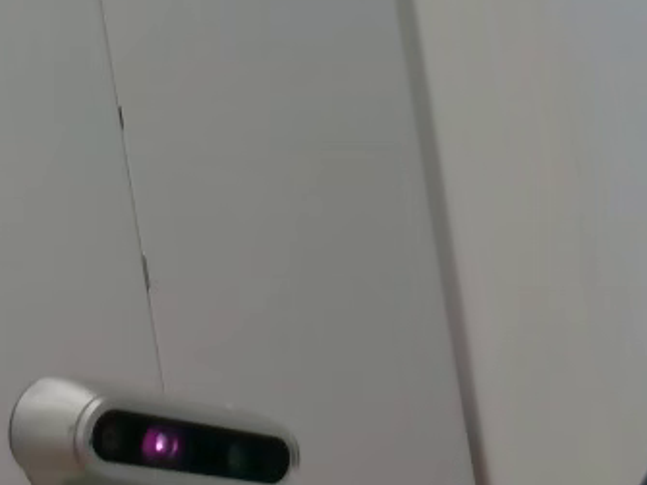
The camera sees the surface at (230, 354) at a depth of 1.35 m.
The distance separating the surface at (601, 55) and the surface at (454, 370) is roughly 0.57 m.
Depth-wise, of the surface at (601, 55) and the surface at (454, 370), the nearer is the surface at (601, 55).
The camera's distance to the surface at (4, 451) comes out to 1.36 m.
